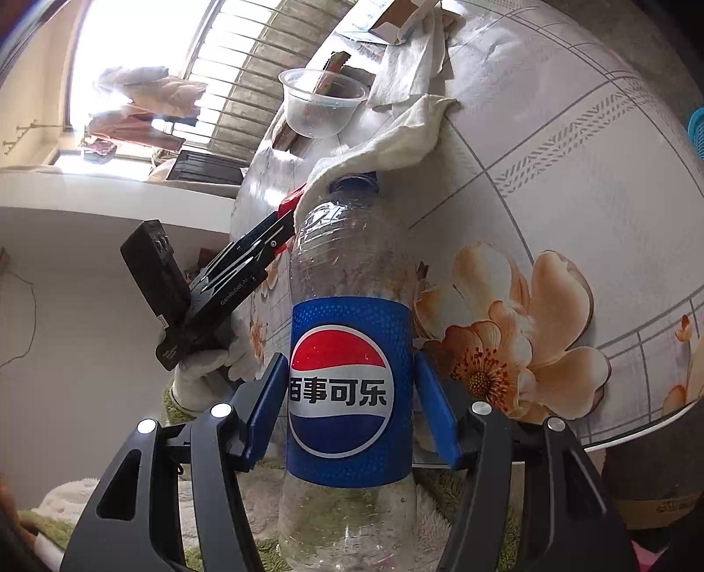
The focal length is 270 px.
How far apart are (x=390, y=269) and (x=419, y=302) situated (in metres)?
0.042

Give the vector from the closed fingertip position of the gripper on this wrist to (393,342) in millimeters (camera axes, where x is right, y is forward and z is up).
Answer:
(17, -21, 16)

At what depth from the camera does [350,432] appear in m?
0.094

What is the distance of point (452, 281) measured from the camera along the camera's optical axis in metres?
0.135

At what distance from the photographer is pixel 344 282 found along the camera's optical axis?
0.381ft

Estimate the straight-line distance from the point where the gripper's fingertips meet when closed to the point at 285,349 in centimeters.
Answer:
18.4

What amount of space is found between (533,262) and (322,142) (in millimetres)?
266

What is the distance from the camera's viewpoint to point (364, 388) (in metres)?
0.099

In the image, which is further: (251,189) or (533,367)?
(251,189)

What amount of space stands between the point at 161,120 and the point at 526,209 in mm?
2428

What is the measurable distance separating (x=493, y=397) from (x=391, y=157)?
0.140 m

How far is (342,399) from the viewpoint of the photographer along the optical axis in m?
0.098

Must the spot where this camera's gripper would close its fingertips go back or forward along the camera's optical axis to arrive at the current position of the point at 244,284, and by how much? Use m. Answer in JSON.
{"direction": "forward", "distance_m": 0.060}

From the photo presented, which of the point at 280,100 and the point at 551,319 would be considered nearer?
the point at 551,319

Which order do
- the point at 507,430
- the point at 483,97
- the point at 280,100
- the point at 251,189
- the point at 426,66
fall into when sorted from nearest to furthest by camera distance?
1. the point at 507,430
2. the point at 483,97
3. the point at 426,66
4. the point at 251,189
5. the point at 280,100

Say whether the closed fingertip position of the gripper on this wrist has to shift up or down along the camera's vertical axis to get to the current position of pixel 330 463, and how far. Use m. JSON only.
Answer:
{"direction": "down", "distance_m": 0.032}

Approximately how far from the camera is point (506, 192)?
111 mm

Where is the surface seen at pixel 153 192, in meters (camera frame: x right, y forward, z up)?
(-1.096, 1.147, 0.552)

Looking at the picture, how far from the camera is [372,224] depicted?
12.6cm

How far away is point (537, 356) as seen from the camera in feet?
0.304

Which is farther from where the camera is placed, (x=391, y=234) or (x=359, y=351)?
(x=391, y=234)

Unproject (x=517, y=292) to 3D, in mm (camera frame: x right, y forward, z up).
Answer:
(75, 104, -1)

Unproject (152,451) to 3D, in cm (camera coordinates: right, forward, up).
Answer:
(-5.7, 5.2, -4.6)

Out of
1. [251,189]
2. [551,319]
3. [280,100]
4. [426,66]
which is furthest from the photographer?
[280,100]

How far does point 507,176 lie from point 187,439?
17.4cm

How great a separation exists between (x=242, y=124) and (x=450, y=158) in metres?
2.627

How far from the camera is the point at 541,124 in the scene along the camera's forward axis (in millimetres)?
91
